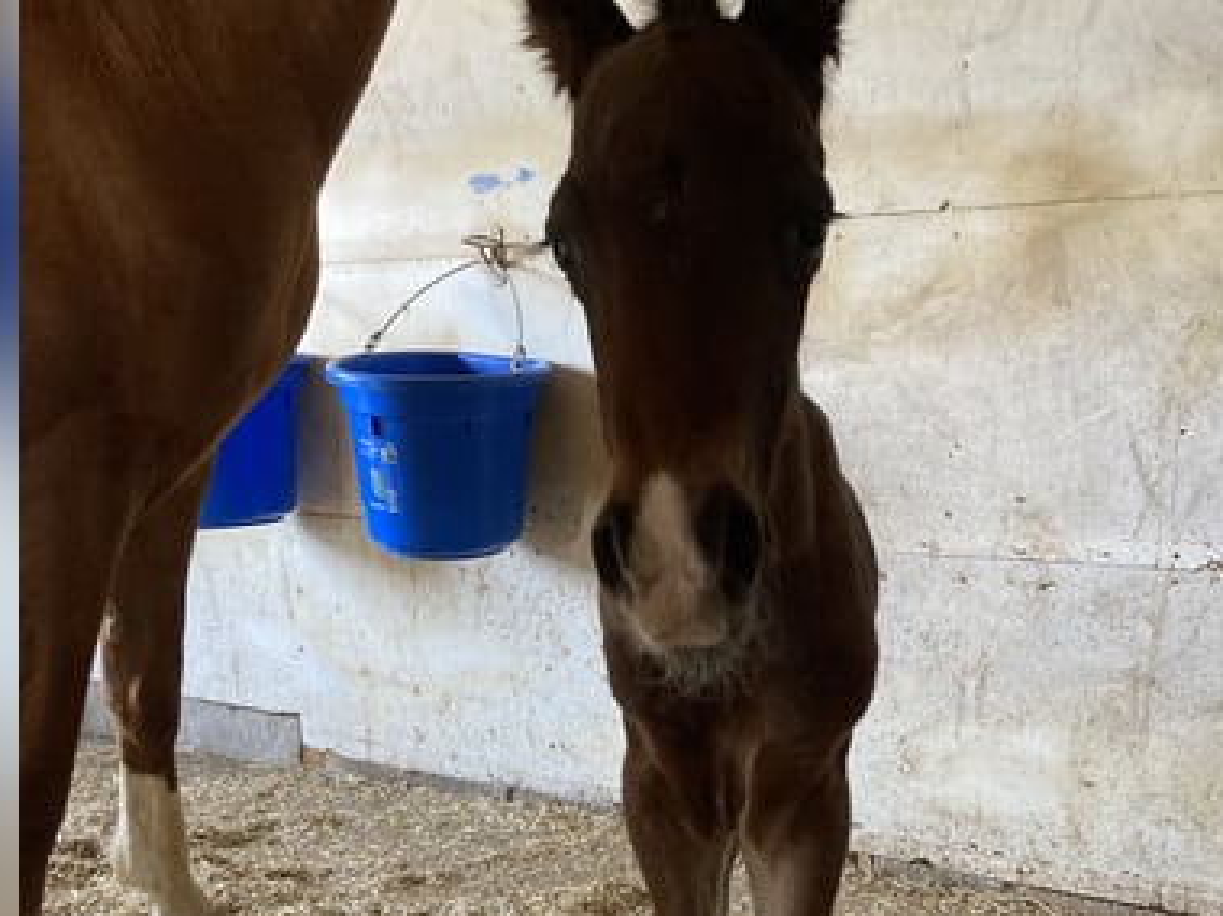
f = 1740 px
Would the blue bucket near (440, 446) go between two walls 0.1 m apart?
No.
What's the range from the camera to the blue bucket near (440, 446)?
2.13 m.
